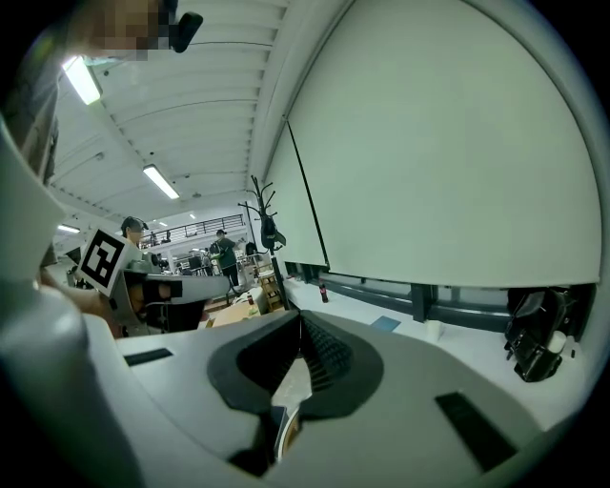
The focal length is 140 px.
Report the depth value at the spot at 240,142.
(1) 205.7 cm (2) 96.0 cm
1
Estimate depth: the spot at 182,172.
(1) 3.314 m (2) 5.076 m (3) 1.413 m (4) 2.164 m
4
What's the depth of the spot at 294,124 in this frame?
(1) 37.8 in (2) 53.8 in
2
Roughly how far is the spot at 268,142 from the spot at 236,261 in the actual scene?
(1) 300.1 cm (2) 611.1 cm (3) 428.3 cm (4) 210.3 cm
1
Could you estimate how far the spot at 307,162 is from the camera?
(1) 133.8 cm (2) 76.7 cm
1
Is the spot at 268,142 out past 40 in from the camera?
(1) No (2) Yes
2
